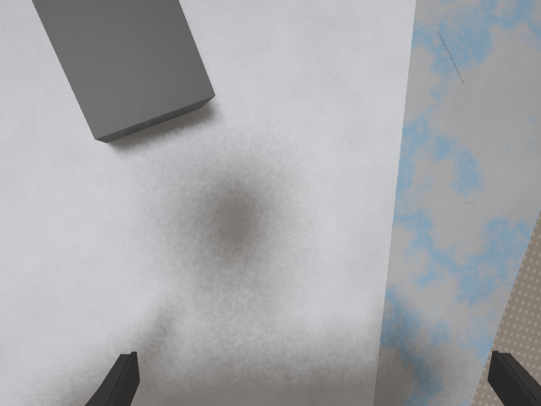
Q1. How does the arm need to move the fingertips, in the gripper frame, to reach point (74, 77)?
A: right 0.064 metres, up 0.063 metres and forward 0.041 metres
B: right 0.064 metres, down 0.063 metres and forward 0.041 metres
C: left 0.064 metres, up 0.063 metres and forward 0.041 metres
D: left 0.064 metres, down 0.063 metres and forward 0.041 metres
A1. C

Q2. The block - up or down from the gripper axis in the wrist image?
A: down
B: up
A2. B

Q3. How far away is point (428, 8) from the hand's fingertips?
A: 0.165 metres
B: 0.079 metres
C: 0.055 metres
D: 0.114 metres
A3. A

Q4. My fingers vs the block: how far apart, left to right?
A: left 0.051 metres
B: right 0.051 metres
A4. A

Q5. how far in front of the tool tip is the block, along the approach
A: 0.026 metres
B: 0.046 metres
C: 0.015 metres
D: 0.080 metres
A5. B

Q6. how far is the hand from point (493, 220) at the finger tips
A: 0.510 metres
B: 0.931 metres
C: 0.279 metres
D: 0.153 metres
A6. D

